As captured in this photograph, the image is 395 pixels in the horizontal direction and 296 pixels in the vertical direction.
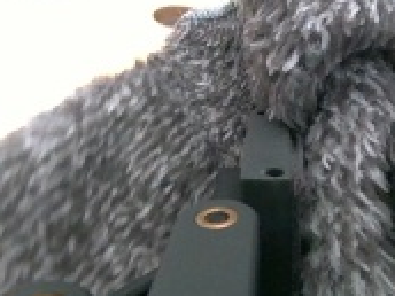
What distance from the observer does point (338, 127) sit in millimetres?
94

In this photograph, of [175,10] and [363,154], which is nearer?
[363,154]

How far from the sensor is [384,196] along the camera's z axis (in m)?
0.09

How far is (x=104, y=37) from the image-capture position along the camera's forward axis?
0.42 metres

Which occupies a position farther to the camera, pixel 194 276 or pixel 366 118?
pixel 366 118

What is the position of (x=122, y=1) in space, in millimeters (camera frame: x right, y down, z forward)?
(-64, -132, 471)

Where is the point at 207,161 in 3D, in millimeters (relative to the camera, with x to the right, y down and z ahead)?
(3, 3, 114)

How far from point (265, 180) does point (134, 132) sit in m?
0.04

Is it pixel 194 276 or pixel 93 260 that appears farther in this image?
pixel 93 260

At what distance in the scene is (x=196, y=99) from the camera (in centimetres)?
12.3

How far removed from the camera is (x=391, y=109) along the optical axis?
0.316ft

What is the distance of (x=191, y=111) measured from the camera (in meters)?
0.12

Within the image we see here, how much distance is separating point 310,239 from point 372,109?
30 millimetres

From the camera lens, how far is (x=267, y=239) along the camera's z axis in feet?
0.28

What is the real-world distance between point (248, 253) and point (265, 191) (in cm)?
1.7

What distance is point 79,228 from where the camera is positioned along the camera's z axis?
0.348 feet
